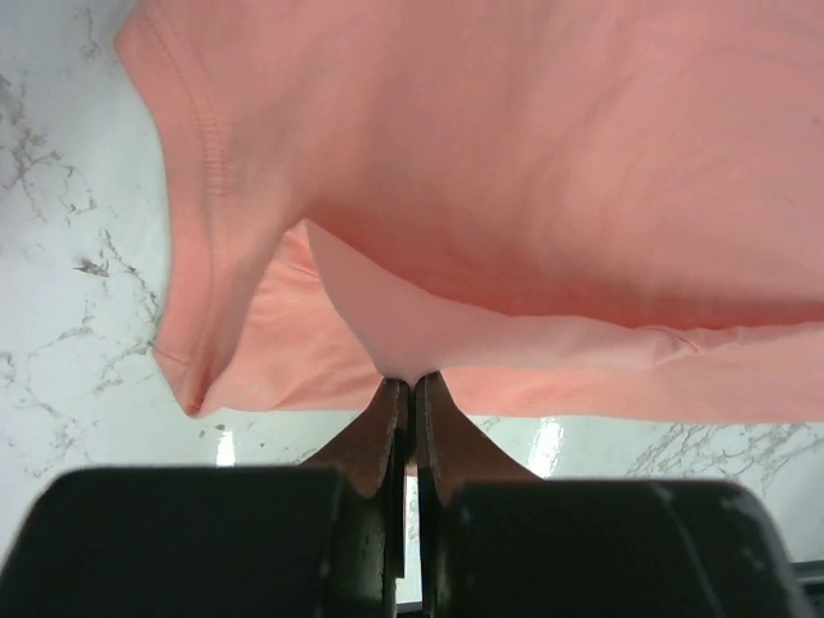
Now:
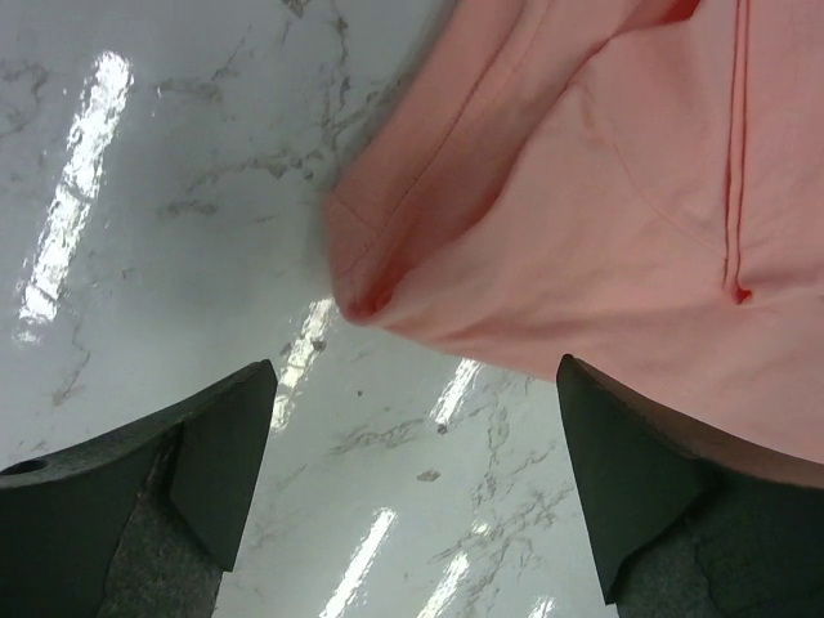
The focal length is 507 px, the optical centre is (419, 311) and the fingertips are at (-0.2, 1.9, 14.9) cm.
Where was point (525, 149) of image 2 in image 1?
[251, 303]
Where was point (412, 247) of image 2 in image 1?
[213, 366]
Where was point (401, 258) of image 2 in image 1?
[208, 373]
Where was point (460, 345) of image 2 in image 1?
[295, 410]
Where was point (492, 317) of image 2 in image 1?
[299, 387]
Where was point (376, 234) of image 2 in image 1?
[187, 365]
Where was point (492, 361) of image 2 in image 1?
[328, 407]
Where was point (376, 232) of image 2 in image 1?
[186, 364]
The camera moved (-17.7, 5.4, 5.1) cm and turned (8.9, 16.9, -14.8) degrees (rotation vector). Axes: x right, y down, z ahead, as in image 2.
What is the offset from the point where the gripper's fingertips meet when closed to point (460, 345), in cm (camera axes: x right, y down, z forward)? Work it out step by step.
Same point in image 1: (295, 410)
Lens distortion: small
Without the rotation = (295, 410) rotated by (-8.9, -16.9, 14.8) degrees = (72, 451)
Disparity in x = 72 - 460 = -388 px
Pixels from centre = 72 - 419 = -347 px
Depth = (focal length * move right - pixels from centre * move ahead) / disparity = (507 * (-17.7) - (-347) * 5.1) / (-388) = (-8973.9 - (-1769.7)) / (-388) = -7204.2 / (-388) = 18.6 cm
Right of the camera = (x - centre x) * depth / focal length = (460 - 419) * 18.6 / 507 = 1.5 cm
Down from the camera = (y - centre y) * depth / focal length = (345 - 311) * 18.6 / 507 = 1.2 cm
From the fingertips = (right, down, depth) - fingertips = (1.5, 1.2, 18.6) - (-0.2, 1.9, 14.9) = (1.7, -0.7, 3.7) cm
Would closing now pinch that exact spot? no
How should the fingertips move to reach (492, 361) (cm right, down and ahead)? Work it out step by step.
Same point in image 1: (328, 407)
Lens distortion: small
Without the rotation = (328, 407) rotated by (-8.9, -16.9, 14.8) degrees = (116, 455)
Disparity in x = 116 - 492 = -376 px
Pixels from centre = 116 - 419 = -303 px
Depth = (focal length * move right - pixels from centre * move ahead) / disparity = (507 * (-17.7) - (-303) * 5.1) / (-376) = (-8973.9 - (-1545.3)) / (-376) = -7428.6 / (-376) = 19.8 cm
Right of the camera = (x - centre x) * depth / focal length = (492 - 419) * 19.8 / 507 = 2.9 cm
Down from the camera = (y - centre y) * depth / focal length = (361 - 311) * 19.8 / 507 = 2.0 cm
From the fingertips = (right, down, depth) - fingertips = (2.9, 2.0, 19.8) - (-0.2, 1.9, 14.9) = (3.1, 0.1, 4.9) cm
Would closing now pinch that exact spot? no
